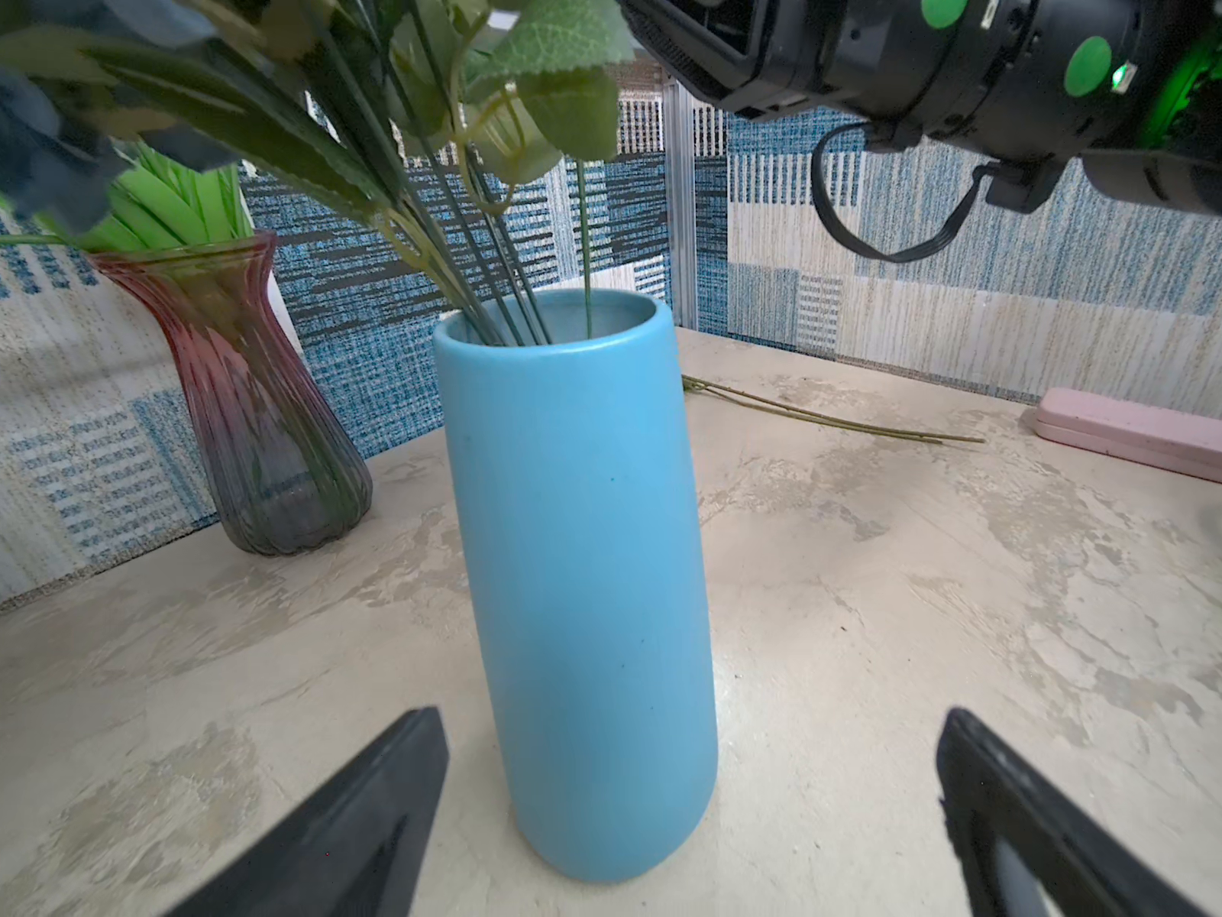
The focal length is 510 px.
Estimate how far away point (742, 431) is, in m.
0.563
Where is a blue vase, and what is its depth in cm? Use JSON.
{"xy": [564, 418], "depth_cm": 13.6}
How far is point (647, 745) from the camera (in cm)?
19.0
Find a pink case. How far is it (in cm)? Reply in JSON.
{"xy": [1215, 450], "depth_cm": 44.1}
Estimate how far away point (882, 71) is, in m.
0.165
